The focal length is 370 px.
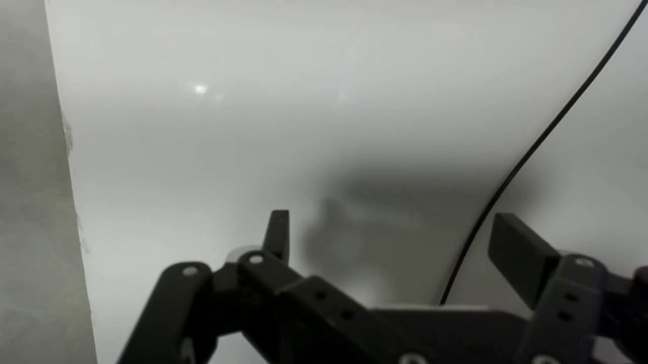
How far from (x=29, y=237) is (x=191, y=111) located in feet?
0.390

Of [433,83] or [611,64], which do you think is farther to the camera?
[611,64]

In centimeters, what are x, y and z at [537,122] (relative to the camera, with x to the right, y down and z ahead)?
(16.1, -4.7, 28.1)

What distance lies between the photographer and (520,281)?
13.7cm

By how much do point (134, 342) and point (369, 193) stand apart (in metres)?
0.199

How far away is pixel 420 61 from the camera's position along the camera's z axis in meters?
0.243

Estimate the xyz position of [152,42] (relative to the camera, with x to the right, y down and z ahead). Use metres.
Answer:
(-0.093, -0.076, 0.201)

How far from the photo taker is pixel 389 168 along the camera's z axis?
262 mm

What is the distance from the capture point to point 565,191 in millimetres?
309

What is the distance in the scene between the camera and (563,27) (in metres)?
0.261

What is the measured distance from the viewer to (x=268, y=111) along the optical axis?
0.228 metres

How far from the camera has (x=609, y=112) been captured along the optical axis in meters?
0.294

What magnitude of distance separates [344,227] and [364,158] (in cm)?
5.2

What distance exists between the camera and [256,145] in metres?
0.233

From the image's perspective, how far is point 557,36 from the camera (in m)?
0.262

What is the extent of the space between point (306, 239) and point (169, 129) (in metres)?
0.115

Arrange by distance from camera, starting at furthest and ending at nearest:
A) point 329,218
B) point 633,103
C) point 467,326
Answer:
point 633,103, point 329,218, point 467,326

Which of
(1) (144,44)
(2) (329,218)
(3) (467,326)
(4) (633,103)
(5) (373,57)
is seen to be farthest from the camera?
(4) (633,103)

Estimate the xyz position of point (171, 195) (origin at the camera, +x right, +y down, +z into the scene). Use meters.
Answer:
(-0.094, 0.007, 0.229)

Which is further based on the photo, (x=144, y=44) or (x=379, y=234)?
(x=379, y=234)

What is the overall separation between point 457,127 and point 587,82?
0.360 ft

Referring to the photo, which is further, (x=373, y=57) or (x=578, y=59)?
(x=578, y=59)

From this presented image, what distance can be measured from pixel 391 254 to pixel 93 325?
21.0cm
